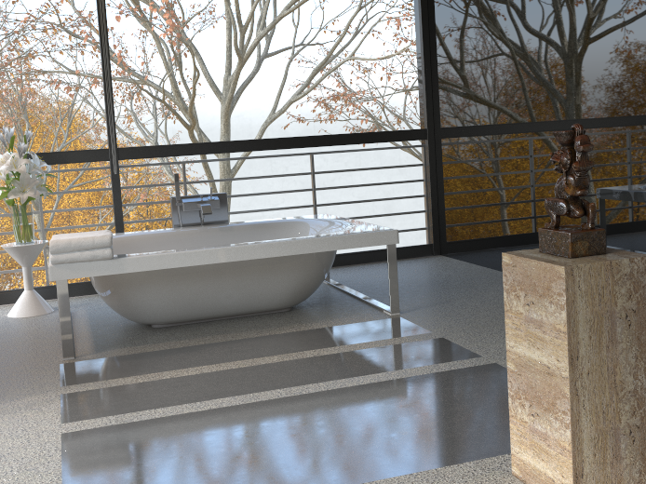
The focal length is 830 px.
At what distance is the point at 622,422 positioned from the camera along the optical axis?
2308 millimetres

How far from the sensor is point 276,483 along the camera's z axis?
265 cm

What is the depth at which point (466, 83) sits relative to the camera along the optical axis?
247 inches

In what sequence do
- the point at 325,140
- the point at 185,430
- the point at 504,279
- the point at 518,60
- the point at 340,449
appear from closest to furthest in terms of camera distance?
the point at 504,279 → the point at 340,449 → the point at 185,430 → the point at 518,60 → the point at 325,140

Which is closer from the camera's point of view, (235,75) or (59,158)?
(59,158)

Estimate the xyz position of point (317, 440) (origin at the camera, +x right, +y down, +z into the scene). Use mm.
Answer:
(-18, 708, 2989)

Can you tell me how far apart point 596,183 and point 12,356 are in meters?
3.46

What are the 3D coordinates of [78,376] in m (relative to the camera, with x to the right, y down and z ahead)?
(-1.18, 0.65, 4.02)

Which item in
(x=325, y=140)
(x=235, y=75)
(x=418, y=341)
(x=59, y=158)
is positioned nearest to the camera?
(x=418, y=341)

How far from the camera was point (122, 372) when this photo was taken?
4037 millimetres

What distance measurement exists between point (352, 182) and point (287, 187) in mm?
720

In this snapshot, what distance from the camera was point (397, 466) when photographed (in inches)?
107

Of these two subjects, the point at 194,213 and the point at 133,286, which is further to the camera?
the point at 194,213

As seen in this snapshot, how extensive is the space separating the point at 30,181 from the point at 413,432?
137 inches

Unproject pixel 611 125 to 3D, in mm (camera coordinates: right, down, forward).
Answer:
(1655, -671, 4703)

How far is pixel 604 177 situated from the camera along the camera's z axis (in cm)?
482

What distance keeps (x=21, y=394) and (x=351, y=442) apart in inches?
66.6

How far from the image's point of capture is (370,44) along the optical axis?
8741 millimetres

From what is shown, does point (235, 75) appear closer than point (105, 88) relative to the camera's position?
No

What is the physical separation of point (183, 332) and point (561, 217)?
248 cm

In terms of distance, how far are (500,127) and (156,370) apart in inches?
123

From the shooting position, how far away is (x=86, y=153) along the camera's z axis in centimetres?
609

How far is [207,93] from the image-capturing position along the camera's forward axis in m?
7.97
